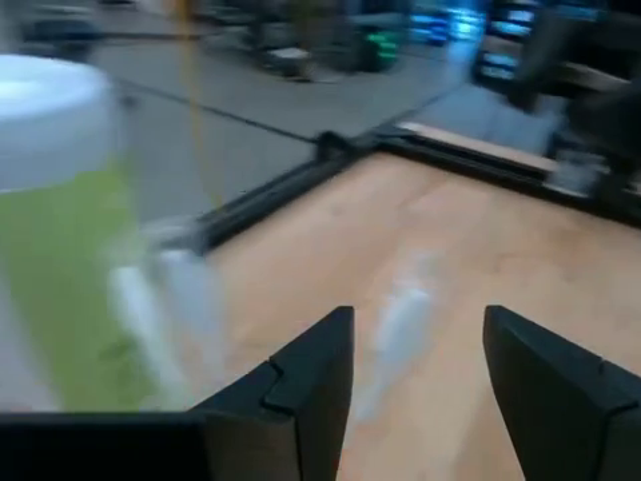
To grab the white cap at pixel <31, 128>, do I steer left or right? Tell me briefly.

Hmm, left.

How much more forward travel do the fingers need to be level with the white cap at pixel <31, 128>? Tell me briefly.

Estimated 8 cm.

